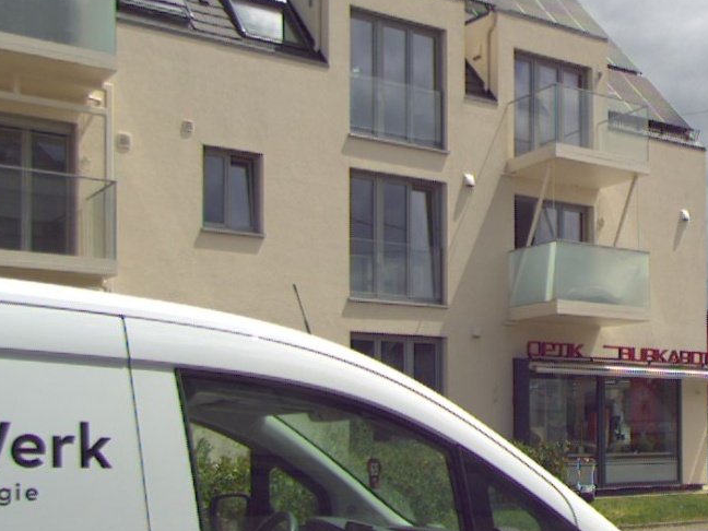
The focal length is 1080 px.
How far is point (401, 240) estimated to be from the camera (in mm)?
19877

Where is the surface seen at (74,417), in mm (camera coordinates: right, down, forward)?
(-557, 301, 2253)

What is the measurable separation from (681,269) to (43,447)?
22.4m

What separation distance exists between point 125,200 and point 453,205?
610cm

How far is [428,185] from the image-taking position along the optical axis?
2063cm

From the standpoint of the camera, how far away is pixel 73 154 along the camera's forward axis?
1703 centimetres

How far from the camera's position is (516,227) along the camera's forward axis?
81.4ft

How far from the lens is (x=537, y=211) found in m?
23.9

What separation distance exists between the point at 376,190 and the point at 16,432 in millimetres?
17655

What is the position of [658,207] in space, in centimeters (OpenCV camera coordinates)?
(657, -124, 2292)

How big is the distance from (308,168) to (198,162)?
1874mm

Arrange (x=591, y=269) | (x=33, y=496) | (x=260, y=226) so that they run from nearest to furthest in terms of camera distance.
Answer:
(x=33, y=496) < (x=260, y=226) < (x=591, y=269)

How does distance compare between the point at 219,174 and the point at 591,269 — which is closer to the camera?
the point at 219,174

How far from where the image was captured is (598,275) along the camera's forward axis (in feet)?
67.0

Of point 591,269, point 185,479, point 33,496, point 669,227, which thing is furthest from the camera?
point 669,227

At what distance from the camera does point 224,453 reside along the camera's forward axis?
233 centimetres

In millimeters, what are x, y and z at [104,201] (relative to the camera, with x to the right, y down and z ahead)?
(-3512, -836, 16361)

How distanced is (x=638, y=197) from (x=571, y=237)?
3657 mm

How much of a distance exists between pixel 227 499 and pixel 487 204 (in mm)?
18655

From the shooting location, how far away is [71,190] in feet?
55.8

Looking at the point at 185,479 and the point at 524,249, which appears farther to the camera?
the point at 524,249

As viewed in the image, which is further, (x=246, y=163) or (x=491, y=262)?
(x=491, y=262)

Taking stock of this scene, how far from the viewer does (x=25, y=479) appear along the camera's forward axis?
218cm
